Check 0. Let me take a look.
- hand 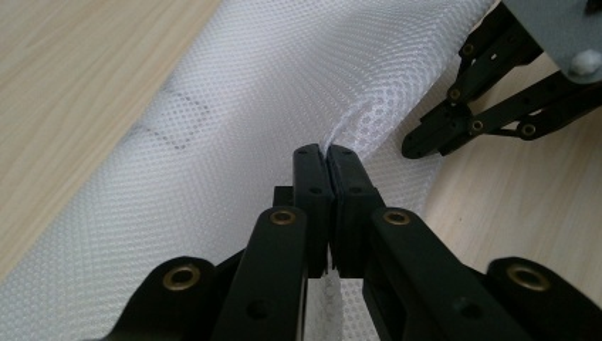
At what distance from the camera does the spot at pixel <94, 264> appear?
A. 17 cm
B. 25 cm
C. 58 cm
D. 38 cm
A.
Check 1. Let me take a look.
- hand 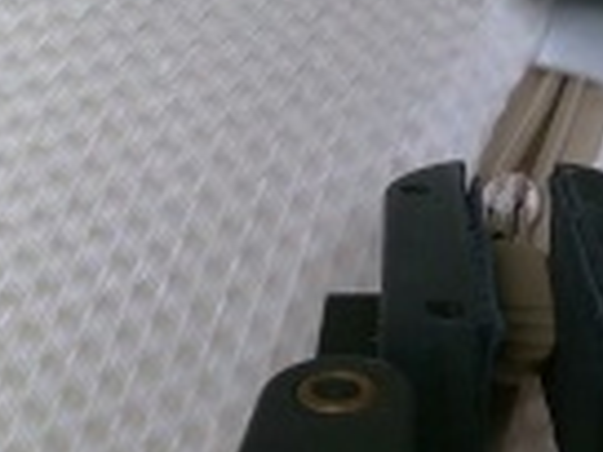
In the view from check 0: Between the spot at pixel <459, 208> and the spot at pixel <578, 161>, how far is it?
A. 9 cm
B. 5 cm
A.
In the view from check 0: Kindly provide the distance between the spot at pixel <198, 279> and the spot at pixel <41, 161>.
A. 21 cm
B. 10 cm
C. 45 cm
A.
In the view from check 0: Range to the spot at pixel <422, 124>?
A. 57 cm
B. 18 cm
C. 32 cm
B.
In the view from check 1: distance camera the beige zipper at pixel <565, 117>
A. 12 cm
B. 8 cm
A.
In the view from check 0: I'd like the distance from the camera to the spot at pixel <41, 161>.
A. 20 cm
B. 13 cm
A.
